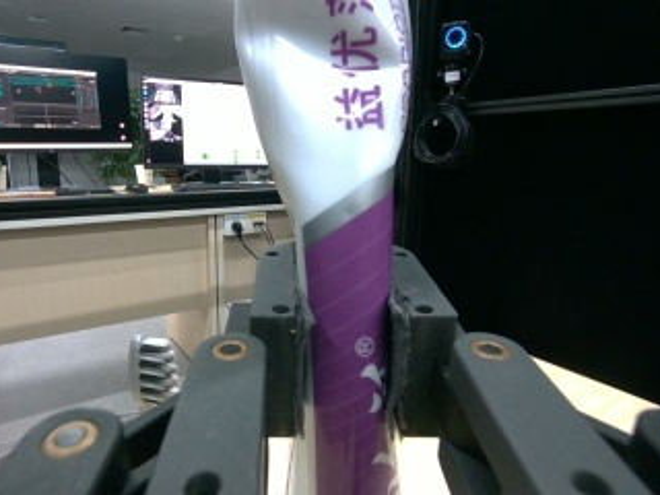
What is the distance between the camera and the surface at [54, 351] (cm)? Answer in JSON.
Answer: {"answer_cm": 195.5}
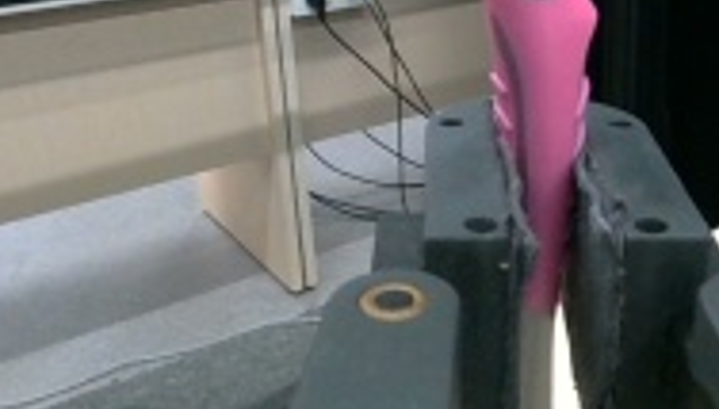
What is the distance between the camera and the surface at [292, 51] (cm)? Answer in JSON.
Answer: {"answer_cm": 157.5}
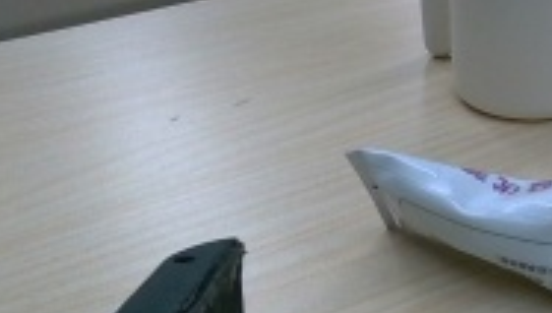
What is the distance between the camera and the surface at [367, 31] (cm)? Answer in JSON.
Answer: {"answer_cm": 39.1}
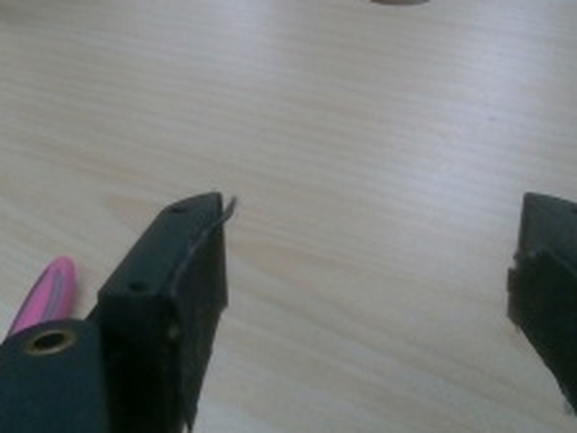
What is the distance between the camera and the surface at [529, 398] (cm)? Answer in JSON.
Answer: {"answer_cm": 14.2}
